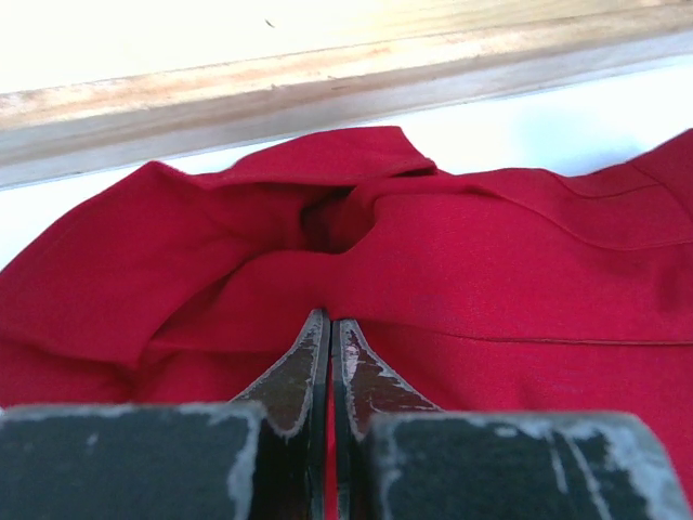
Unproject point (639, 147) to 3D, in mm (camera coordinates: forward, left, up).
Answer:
(310, -193, 74)

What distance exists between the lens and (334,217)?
0.22 metres

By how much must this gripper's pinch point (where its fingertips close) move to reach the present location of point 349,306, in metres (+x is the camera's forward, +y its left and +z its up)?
(0.024, -0.005, 0.002)

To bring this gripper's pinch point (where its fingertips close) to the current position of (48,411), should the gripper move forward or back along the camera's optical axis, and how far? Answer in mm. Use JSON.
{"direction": "back", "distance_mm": 116}

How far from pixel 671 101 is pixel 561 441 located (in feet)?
1.25

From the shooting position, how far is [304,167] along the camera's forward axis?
20.5 centimetres

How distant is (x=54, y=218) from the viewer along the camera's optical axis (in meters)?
0.22

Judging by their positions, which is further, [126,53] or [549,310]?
[126,53]

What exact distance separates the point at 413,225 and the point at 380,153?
46 mm

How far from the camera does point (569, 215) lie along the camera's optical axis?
0.22 metres

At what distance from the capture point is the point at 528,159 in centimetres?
28.8

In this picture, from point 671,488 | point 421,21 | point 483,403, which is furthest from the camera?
point 421,21

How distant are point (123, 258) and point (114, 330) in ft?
0.10

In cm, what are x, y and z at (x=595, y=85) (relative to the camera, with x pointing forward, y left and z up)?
(31.5, -16.7, 11.7)

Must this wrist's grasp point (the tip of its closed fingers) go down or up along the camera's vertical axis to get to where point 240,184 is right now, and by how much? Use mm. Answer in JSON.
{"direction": "up", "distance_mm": 52}

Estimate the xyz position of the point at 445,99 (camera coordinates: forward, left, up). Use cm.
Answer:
(27.0, -5.7, 9.3)

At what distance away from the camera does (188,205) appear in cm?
20.2

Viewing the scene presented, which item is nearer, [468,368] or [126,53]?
[468,368]

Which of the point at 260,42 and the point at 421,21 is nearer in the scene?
the point at 260,42

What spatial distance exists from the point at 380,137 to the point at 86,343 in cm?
15.5

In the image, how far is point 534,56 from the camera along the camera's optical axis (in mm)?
255

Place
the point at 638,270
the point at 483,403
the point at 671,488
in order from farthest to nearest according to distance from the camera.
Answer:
1. the point at 638,270
2. the point at 483,403
3. the point at 671,488

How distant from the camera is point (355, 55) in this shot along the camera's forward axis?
0.723 ft

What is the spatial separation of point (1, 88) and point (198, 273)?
144 mm

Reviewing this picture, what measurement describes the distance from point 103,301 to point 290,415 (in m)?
0.14

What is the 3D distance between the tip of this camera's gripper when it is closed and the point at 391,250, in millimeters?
46

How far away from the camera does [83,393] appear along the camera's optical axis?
178mm
